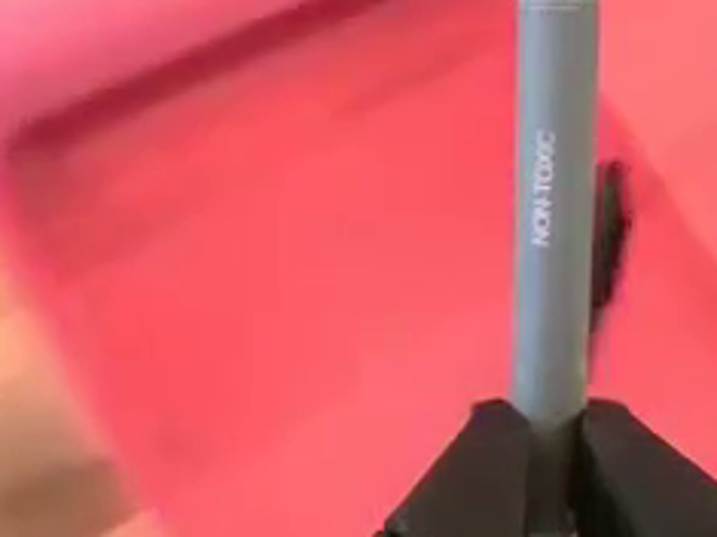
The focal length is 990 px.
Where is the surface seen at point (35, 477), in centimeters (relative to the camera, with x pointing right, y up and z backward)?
(-7.6, -5.0, -24.2)

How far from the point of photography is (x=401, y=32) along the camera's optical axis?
0.290 m

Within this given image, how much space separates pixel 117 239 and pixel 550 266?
18.4cm

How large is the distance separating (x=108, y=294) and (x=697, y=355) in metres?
0.164

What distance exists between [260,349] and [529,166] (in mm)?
175

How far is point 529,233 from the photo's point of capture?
9.3cm

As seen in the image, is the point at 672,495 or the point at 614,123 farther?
the point at 614,123

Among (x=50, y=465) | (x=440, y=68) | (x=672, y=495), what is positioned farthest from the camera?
(x=440, y=68)

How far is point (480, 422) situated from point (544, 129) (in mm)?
30

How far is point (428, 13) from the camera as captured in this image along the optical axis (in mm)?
293

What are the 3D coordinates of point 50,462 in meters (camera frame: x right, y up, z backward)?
(-0.073, -0.046, -0.244)

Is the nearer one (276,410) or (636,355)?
(276,410)

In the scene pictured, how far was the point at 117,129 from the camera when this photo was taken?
0.867ft

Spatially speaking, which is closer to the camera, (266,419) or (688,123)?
(266,419)

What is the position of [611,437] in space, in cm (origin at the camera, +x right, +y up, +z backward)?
(2.4, -1.6, -9.2)

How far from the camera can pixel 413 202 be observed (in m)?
0.277

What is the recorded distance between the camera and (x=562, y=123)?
0.089 metres

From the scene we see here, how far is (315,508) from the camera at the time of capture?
25.1 cm

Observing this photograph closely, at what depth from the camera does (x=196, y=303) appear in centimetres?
25.9

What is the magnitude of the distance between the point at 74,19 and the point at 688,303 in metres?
0.182

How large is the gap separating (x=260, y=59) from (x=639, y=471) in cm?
21.3

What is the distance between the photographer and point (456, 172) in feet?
0.926

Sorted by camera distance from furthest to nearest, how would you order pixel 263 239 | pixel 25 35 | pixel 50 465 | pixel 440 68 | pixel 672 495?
pixel 440 68
pixel 263 239
pixel 50 465
pixel 25 35
pixel 672 495
